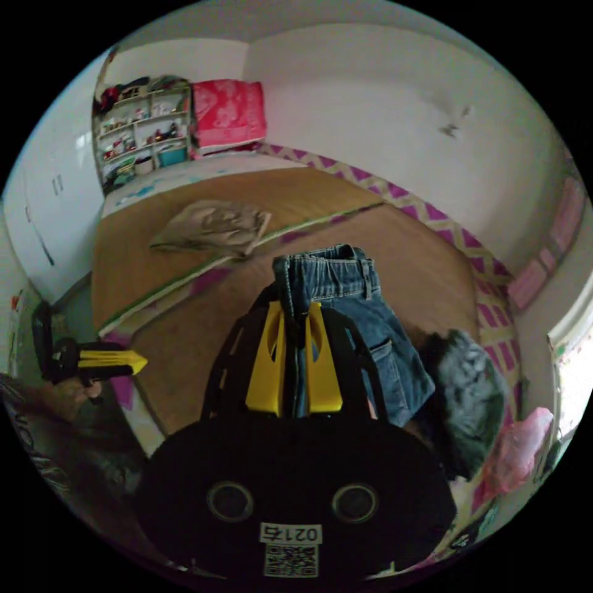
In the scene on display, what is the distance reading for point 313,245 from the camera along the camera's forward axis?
741 mm

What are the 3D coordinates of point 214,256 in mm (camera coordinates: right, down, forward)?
(-305, -162, 582)

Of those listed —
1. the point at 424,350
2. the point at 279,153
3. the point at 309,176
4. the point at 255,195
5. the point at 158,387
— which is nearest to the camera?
the point at 158,387

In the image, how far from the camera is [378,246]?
85.3 cm

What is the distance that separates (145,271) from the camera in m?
0.500

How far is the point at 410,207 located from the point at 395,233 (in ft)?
2.680

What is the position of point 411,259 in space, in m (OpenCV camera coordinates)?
(0.645, -0.235, 0.854)

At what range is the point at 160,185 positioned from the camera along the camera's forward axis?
1.079m

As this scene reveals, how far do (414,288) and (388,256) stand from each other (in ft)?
0.731

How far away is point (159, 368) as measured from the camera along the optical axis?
1.127 ft

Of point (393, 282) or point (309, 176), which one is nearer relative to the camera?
point (393, 282)

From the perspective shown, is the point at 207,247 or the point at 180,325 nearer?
the point at 180,325

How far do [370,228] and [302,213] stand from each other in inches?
16.90

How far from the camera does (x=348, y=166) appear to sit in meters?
1.605

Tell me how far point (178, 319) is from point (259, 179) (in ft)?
4.369

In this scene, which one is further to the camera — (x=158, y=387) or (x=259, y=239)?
(x=259, y=239)

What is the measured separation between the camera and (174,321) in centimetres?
42.7

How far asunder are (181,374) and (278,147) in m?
2.948

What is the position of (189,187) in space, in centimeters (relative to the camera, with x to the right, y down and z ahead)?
(-84.9, -88.4, 103.1)

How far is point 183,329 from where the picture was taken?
42.1 cm

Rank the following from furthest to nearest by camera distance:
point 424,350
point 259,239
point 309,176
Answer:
point 309,176 → point 259,239 → point 424,350

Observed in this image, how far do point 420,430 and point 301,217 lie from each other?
3.401ft

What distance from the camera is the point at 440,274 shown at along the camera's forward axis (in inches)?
33.09
